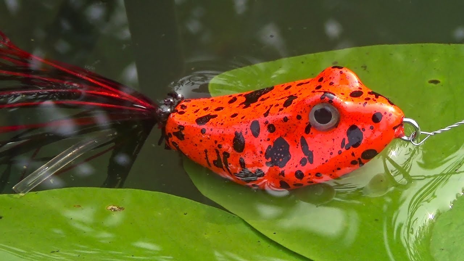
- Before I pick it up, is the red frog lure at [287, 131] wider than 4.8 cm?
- no
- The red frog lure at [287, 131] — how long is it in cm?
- ~5.2 cm
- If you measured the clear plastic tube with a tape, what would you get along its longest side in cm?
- ~3.1 cm
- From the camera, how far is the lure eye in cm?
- ~11.0 cm
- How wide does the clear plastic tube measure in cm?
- ~0.3 cm
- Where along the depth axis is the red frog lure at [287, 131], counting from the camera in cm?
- ~11.4 cm
